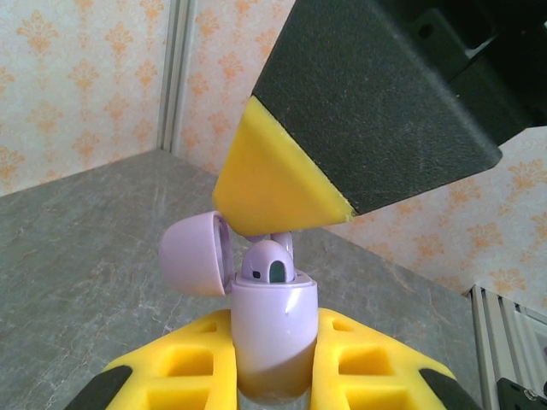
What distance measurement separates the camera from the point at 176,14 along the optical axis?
663mm

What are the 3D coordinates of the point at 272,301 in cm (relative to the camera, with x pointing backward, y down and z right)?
(-6.8, 1.9, 0.1)

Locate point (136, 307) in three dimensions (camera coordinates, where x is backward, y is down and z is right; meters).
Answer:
(-0.395, 0.120, -0.157)

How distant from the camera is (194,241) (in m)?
0.07

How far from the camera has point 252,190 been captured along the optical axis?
0.08m

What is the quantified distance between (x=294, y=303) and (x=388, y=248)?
651 mm

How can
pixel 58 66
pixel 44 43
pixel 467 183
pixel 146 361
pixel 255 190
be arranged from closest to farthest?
1. pixel 146 361
2. pixel 255 190
3. pixel 44 43
4. pixel 58 66
5. pixel 467 183

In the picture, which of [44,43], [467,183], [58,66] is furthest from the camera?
[467,183]

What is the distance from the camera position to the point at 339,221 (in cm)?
7.7

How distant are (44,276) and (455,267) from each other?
0.66 meters

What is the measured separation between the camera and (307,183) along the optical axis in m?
0.07

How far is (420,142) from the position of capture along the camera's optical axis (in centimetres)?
6.9

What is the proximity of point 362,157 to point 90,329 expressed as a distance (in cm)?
38.2

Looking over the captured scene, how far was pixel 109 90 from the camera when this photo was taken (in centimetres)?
62.4

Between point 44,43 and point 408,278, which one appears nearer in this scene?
point 44,43

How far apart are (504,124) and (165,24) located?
73.7 cm

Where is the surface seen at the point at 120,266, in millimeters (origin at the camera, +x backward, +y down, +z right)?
(-442, 80, -196)

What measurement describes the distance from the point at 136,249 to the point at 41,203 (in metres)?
0.17

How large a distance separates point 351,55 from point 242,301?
2.12 inches

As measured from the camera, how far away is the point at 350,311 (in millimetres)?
482

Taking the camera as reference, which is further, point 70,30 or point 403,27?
point 70,30

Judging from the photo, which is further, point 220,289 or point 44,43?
point 44,43

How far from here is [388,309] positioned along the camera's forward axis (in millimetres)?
505
